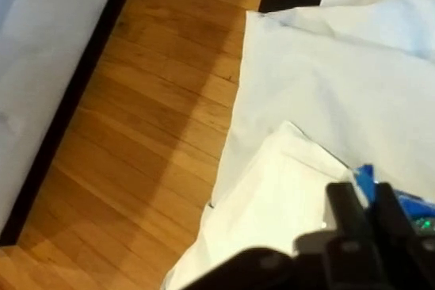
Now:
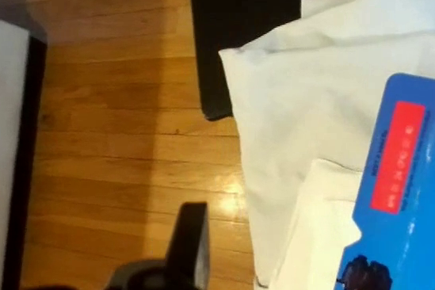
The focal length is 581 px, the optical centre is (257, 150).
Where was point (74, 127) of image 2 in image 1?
[143, 41]
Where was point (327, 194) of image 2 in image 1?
[283, 149]
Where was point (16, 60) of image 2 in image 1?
out of view
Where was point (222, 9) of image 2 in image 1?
out of view
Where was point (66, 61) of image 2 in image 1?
out of view
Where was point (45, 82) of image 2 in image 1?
out of view
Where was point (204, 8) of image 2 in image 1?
out of view
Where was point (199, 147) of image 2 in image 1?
hidden
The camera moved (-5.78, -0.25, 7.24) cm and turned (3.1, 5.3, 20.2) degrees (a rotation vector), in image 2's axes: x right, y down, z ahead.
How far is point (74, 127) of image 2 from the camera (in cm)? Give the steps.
Same point in image 1: (143, 41)
Lens distortion: small
With the camera's turn undone = (143, 41) rotated by (-3.1, -5.3, -20.2) degrees = (62, 127)
Parallax in x = 62 - 74 = -12 px
Pixels from centre = 62 - 257 = -195 px
Depth = (focal length * move right - pixels from centre * move ahead) / parallax = (581 * (-5.78) - (-195) * 7.24) / (-12) = (-3358.18 - (-1411.8)) / (-12) = -1946.38 / (-12) = 162.2 cm
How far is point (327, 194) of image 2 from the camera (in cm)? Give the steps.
Same point in image 1: (283, 149)
Lens distortion: small
With the camera's turn undone = (283, 149) rotated by (-3.1, -5.3, -20.2) degrees = (234, 180)
Parallax in x = 234 - 327 = -93 px
Pixels from centre = 234 - 257 = -23 px
Depth = (focal length * move right - pixels from centre * move ahead) / parallax = (581 * (-5.78) - (-23) * 7.24) / (-93) = (-3358.18 - (-166.52)) / (-93) = -3191.66 / (-93) = 34.3 cm
